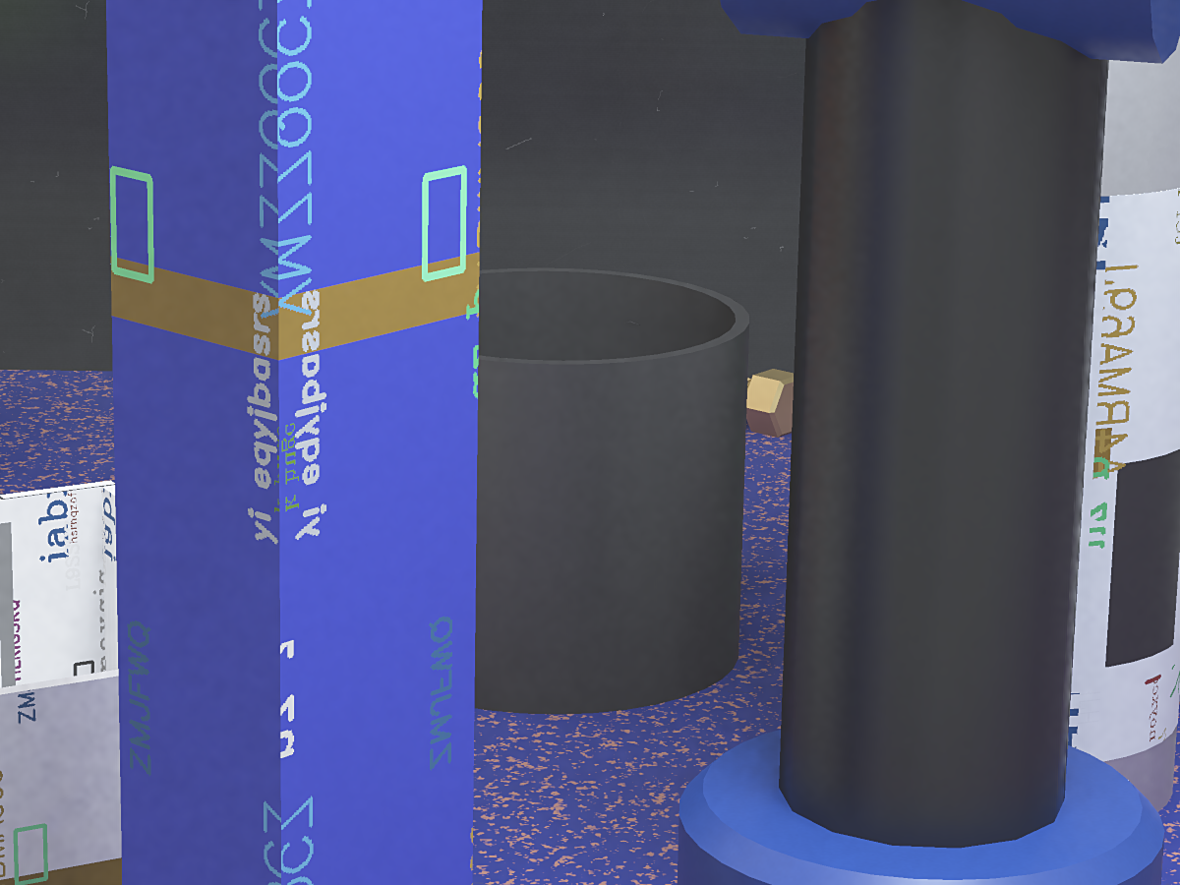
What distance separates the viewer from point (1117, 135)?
0.65 metres

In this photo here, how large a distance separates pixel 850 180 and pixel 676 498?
0.609ft

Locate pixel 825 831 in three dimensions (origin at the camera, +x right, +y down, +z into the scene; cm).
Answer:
(3.9, 6.5, 60.1)

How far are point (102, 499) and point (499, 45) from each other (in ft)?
1.76

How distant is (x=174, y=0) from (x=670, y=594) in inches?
11.07

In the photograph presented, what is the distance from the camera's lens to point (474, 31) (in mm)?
516

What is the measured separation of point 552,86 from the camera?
1.21m

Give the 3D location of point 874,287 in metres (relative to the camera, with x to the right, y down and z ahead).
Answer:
(0.045, -0.025, 0.573)

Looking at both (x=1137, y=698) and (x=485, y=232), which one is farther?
(x=485, y=232)

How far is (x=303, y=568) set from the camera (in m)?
0.51

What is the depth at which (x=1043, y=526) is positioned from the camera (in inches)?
23.08

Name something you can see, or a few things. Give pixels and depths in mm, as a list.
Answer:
- mug [607, 490]: 740 mm

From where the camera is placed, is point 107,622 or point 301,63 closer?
point 301,63

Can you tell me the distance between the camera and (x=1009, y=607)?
1.924ft

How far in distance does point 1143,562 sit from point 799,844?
12.0 cm

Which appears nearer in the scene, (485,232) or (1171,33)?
(1171,33)

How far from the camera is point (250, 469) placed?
1.665 ft

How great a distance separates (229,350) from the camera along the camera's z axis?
0.51 metres
